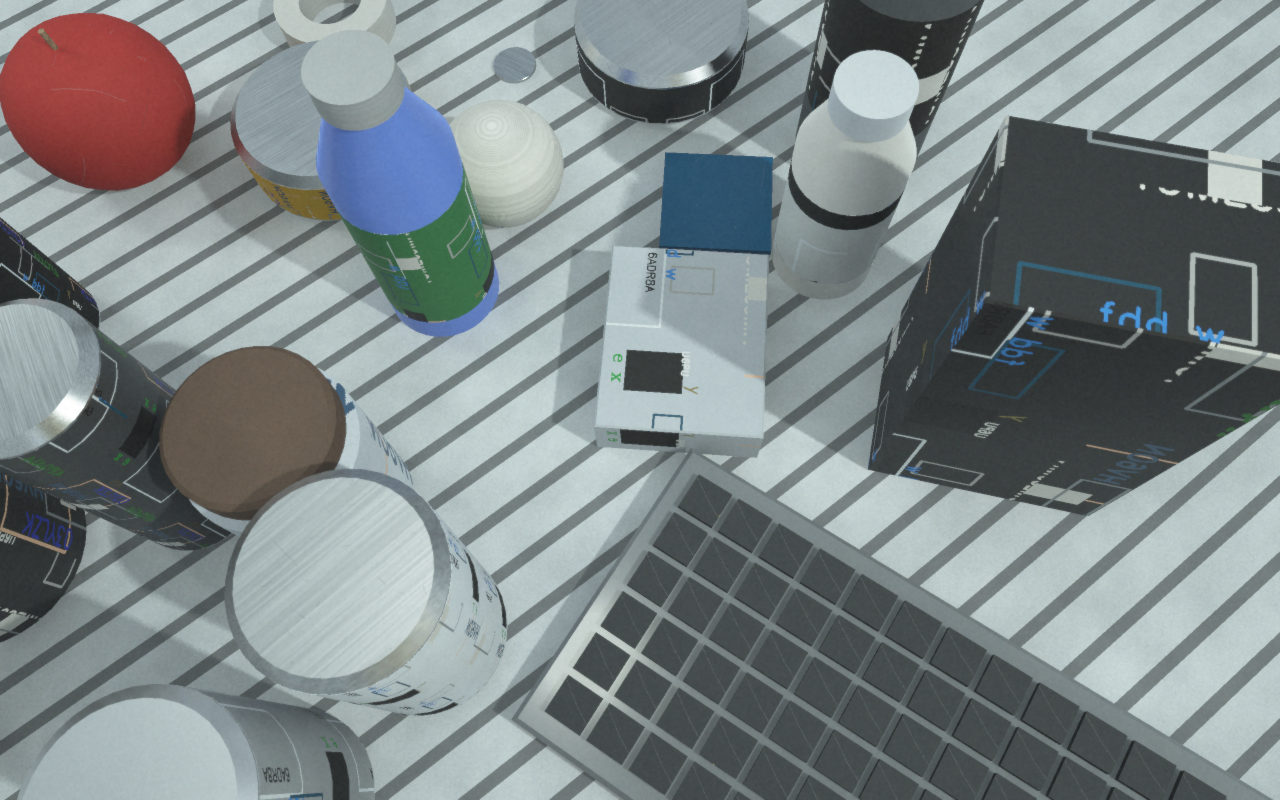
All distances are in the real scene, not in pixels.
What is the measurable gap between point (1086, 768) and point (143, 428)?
356 mm

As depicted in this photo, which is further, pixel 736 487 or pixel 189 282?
pixel 189 282

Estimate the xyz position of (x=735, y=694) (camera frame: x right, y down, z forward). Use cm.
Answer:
(3.6, 11.2, 36.1)

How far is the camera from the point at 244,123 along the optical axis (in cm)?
43.8

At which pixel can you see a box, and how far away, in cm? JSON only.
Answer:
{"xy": [684, 352], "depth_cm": 40.1}

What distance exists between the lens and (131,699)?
26.3 centimetres

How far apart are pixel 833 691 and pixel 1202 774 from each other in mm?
137

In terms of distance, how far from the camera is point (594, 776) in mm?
355

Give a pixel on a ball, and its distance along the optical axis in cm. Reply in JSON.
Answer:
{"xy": [508, 161], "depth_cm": 40.9}

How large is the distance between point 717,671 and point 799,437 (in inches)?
4.29

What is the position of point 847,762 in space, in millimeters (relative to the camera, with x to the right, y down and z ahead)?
(77, 134, 352)

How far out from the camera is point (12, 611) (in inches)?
14.54

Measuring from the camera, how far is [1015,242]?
268 millimetres

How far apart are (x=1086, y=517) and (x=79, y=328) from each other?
38.3 cm

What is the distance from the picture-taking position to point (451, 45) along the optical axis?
1.629 ft

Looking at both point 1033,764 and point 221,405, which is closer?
point 221,405

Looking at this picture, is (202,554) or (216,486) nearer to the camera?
(216,486)

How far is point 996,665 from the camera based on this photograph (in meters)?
0.363

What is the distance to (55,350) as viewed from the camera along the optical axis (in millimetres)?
288
